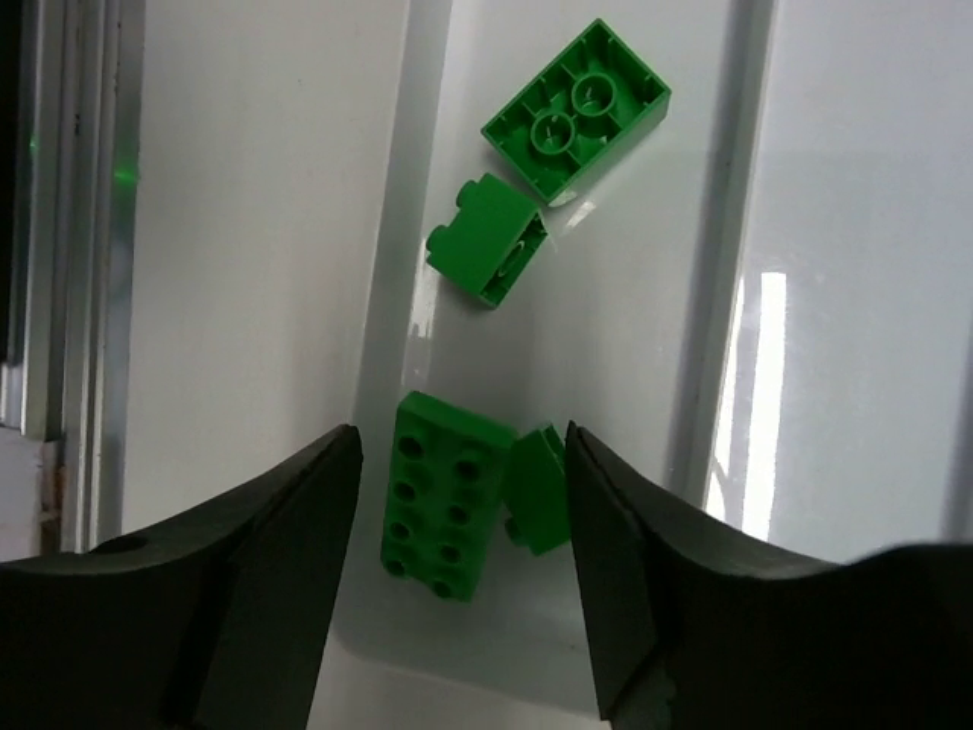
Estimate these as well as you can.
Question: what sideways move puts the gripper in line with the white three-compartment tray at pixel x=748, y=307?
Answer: Should be 88 millimetres to the right.

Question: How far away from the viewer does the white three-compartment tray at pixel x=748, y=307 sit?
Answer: The white three-compartment tray at pixel x=748, y=307 sits about 185 millimetres away.

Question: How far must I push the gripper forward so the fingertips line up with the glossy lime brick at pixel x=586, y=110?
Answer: About 96 millimetres along the axis.

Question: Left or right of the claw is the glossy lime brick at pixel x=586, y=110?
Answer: Looks like right.

